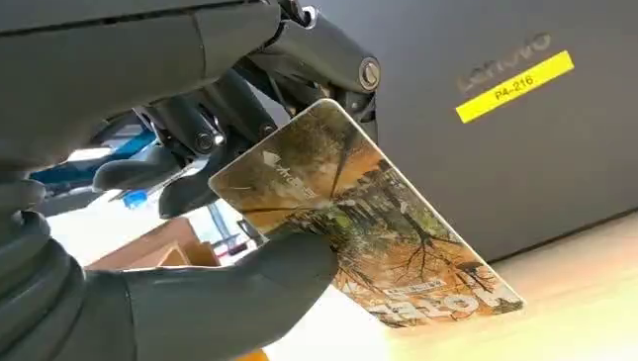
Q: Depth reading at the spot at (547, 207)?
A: Roughly 284 mm
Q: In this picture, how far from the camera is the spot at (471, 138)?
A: Roughly 286 mm
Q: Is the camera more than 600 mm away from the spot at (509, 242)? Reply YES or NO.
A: NO
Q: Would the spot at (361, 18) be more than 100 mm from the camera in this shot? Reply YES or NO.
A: YES
